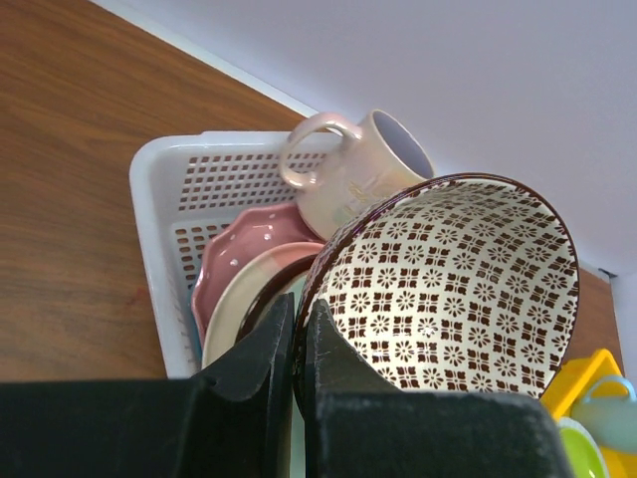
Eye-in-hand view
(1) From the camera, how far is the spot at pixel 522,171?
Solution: Approx. 61.2 centimetres.
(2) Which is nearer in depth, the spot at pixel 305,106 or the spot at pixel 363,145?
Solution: The spot at pixel 363,145.
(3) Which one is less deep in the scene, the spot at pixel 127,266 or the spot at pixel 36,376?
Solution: The spot at pixel 36,376.
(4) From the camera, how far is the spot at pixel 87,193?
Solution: Approx. 36.0 centimetres.
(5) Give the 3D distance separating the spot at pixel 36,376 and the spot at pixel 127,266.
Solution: Approx. 11.0 centimetres.
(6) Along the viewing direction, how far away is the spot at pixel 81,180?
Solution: Approx. 36.0 centimetres.
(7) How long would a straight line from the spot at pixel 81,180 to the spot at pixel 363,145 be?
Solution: Approx. 26.5 centimetres.
